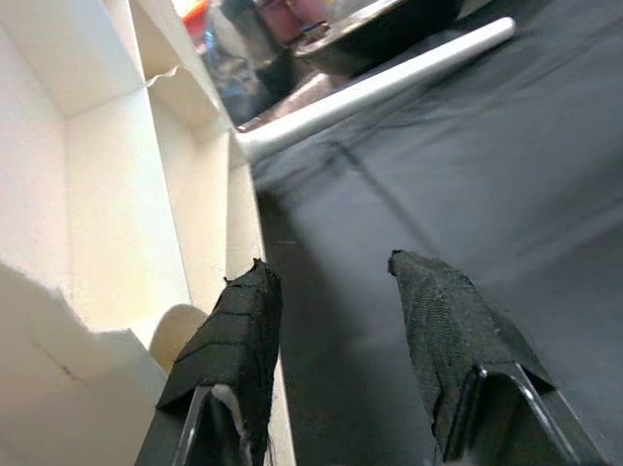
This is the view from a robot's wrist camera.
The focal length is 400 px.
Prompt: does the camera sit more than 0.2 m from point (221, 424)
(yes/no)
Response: no

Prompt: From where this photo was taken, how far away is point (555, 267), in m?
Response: about 0.180 m

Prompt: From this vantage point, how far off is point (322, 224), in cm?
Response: about 31.7 cm

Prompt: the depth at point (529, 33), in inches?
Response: about 15.9 in

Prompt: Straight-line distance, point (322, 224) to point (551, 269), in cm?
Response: about 17.1 cm

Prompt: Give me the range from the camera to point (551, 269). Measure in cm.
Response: about 18.0 cm

